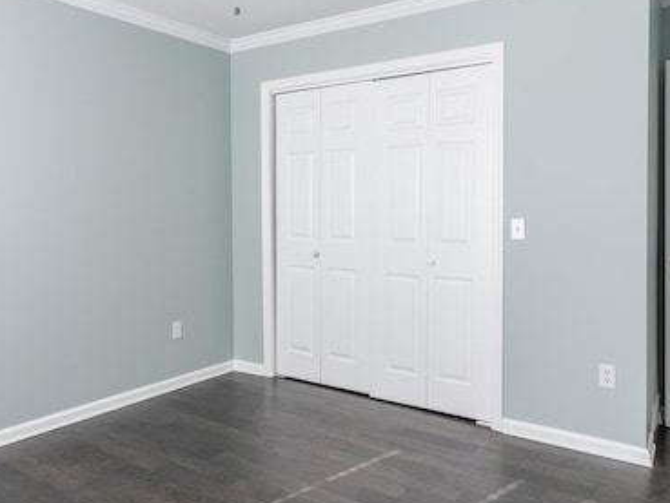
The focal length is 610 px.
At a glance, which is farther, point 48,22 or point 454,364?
point 454,364

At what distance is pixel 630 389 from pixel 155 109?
10.2ft

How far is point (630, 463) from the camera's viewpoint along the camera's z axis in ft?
10.5

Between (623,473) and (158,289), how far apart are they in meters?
2.74

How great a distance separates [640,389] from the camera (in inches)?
126

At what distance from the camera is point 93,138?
136 inches

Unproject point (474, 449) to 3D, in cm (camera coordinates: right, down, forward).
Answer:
(70, 102, 329)

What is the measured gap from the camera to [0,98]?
296cm

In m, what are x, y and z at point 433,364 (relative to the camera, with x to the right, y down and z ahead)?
(0.58, 0.68, 3.85)

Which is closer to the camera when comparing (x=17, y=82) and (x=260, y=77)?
(x=17, y=82)

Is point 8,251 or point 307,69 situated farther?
point 307,69

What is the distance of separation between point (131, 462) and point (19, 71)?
6.88ft

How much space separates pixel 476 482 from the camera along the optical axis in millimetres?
2896

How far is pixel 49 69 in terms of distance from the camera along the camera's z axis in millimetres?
3198

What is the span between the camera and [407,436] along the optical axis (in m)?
3.42

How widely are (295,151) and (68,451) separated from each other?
96.1 inches

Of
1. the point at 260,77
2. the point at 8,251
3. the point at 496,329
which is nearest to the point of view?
the point at 8,251

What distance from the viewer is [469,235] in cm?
370

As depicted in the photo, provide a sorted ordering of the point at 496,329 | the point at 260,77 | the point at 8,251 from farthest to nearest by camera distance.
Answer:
the point at 260,77, the point at 496,329, the point at 8,251

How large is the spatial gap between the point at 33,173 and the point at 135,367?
1.37m

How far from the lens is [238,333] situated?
4.56 m

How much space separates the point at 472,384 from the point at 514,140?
4.60 ft

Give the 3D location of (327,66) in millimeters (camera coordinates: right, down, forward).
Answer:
(-61, -1231, 4101)
